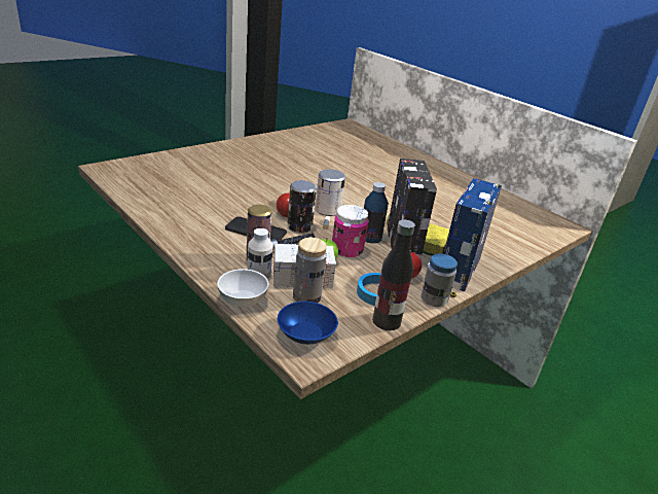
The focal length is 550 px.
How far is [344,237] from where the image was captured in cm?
128.9

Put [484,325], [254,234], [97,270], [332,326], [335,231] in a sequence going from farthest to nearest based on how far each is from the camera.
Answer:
[97,270] > [484,325] > [335,231] > [254,234] > [332,326]

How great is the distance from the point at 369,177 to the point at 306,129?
0.452 m

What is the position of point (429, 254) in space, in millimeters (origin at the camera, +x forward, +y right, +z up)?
(1371, 252, -19)

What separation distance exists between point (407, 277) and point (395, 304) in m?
0.063

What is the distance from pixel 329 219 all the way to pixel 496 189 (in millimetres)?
439

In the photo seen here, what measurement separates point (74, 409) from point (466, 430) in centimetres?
120.2

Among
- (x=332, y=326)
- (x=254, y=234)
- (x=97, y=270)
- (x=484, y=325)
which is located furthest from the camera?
(x=97, y=270)

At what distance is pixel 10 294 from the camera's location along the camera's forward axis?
2.045m

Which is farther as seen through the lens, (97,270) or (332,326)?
(97,270)

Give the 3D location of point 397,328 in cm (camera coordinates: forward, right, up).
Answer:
(110.9, 13.9, -16.6)

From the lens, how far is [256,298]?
1.087 meters

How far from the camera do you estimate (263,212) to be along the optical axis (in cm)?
119.0

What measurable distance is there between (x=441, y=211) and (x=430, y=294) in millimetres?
482

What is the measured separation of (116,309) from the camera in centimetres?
203.9

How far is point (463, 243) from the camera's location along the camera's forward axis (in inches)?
47.15

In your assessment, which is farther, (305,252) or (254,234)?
(254,234)

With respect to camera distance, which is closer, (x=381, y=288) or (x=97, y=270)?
(x=381, y=288)

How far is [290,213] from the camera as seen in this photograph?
1.378 meters

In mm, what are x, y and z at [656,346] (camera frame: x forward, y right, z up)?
(2198, 1321, -400)

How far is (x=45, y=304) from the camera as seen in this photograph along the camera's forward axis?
202.1cm

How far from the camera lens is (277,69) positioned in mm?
2469

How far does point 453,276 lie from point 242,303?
445 millimetres
